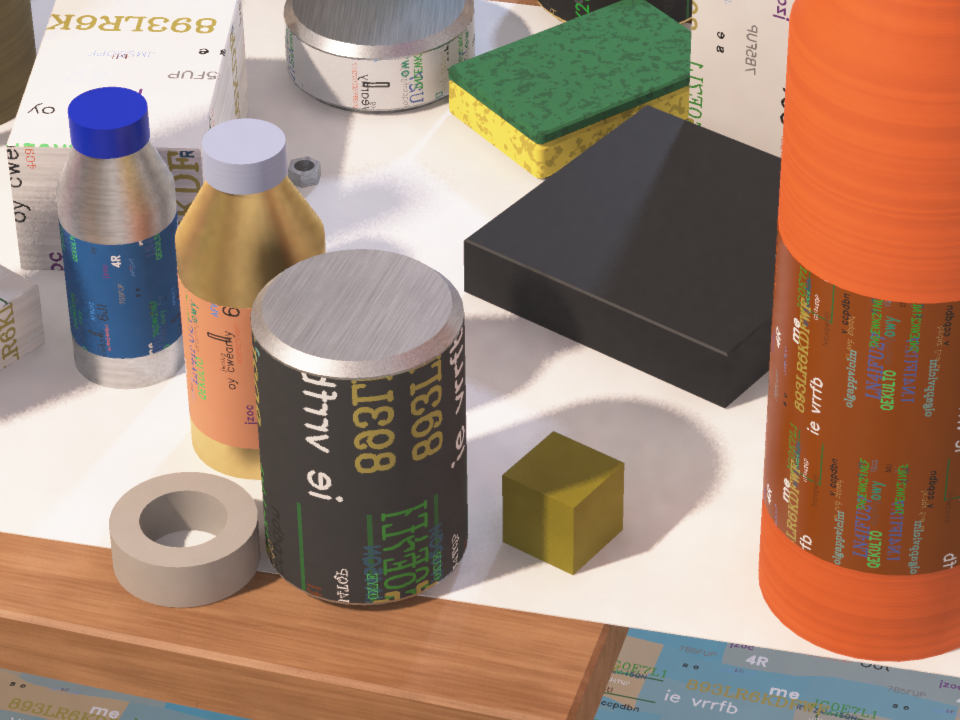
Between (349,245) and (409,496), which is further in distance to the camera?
(349,245)

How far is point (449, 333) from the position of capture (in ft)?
3.530

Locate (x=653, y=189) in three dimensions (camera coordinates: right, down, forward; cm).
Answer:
(7.1, -7.0, 128.9)

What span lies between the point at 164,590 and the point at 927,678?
1191 mm

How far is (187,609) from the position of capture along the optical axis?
44.36 inches

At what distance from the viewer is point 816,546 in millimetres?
1082

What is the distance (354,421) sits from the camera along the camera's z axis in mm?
1070

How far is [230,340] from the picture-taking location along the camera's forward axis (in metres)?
1.146

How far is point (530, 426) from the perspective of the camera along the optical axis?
1.208 m

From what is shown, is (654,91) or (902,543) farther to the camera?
(654,91)

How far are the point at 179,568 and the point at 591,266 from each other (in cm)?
22.8

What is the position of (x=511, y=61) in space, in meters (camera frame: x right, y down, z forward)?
(0.014, -0.131, 1.375)

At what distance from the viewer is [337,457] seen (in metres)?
1.081

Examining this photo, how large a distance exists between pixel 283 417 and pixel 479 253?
0.658 feet

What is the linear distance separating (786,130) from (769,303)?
0.218 metres

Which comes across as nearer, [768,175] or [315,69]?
[768,175]

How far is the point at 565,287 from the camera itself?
1.238 metres
